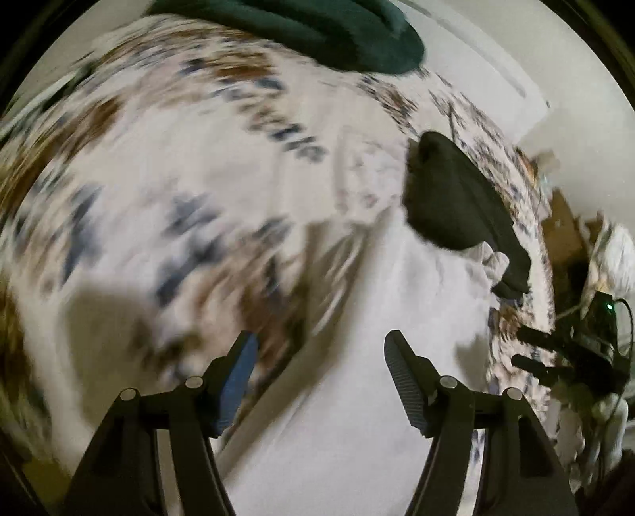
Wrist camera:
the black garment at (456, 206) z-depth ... 31 centimeters
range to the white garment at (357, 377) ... 20 centimeters
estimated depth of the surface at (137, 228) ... 18 centimeters
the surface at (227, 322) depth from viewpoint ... 19 centimeters
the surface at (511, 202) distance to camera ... 53 centimeters
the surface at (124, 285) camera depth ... 16 centimeters
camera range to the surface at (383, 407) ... 20 centimeters
